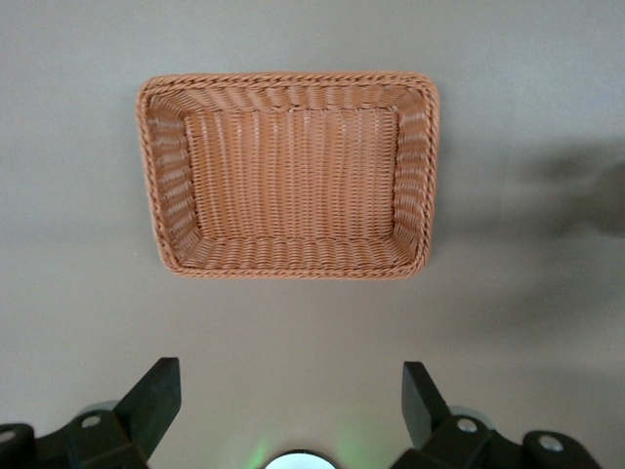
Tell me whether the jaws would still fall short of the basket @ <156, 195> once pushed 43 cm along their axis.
No
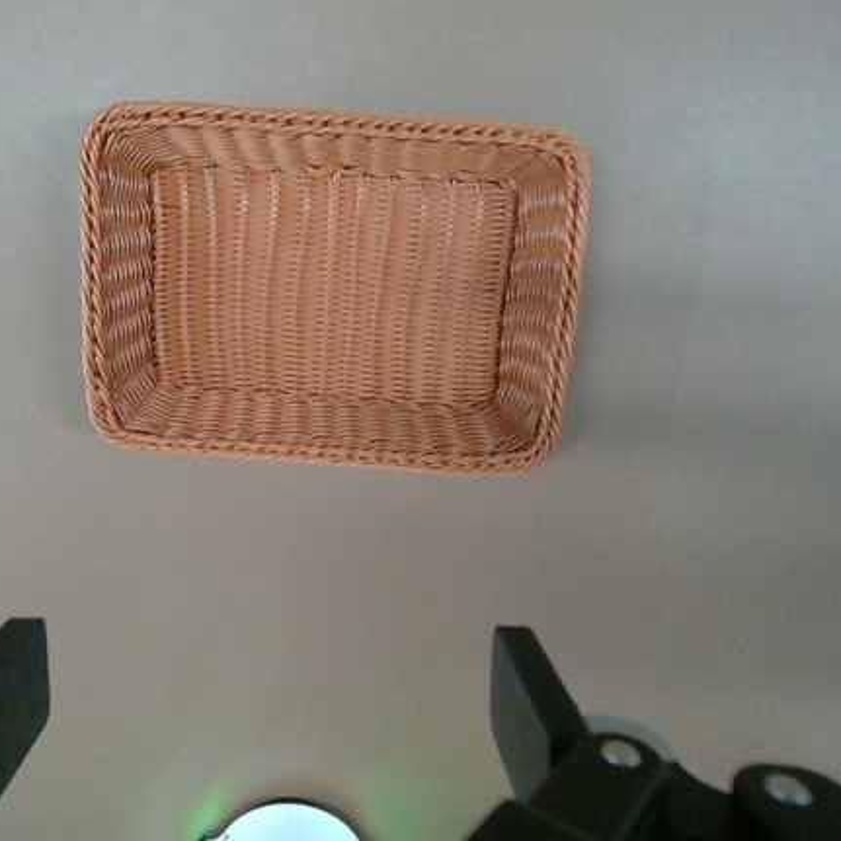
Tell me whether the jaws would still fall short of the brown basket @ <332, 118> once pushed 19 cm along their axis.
Yes
